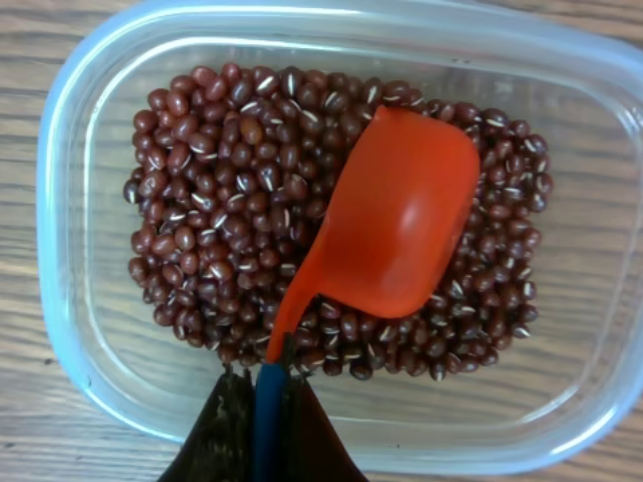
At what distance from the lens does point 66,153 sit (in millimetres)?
159

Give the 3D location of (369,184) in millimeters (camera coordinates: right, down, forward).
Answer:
(14, -17, 129)

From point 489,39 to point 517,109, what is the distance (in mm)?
29

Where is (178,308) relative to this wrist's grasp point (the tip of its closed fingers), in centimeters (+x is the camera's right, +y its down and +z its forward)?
(-3.9, -1.1, 5.0)

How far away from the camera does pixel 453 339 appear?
156 millimetres

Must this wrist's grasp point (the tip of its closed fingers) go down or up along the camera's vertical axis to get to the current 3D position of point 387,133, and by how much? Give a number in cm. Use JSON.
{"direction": "up", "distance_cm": 6.7}

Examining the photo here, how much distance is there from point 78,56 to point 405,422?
8.06 inches

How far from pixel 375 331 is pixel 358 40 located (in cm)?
10.5

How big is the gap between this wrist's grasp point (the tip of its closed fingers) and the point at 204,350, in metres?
0.104

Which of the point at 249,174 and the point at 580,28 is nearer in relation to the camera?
the point at 249,174

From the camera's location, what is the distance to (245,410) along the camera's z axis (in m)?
0.074

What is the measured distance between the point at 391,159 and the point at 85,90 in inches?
4.59

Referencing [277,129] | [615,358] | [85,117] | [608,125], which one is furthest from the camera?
[615,358]

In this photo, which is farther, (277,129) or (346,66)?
(346,66)

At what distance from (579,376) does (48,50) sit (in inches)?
10.34

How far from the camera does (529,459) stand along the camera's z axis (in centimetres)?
20.8

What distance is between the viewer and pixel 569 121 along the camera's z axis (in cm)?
17.9

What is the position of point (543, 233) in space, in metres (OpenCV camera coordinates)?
(0.091, -0.003, 0.189)

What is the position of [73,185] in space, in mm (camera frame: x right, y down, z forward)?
(-99, -22, 164)

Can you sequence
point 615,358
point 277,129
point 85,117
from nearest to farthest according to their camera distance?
point 277,129 → point 85,117 → point 615,358

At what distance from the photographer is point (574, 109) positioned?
178 millimetres

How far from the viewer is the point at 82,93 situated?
0.154m

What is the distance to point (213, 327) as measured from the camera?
146mm

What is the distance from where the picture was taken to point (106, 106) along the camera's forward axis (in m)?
0.160

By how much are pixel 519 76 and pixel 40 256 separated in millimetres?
197

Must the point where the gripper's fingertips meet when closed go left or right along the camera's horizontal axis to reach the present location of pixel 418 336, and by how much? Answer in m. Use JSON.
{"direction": "right", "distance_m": 0.043}

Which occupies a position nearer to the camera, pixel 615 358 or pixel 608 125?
pixel 608 125
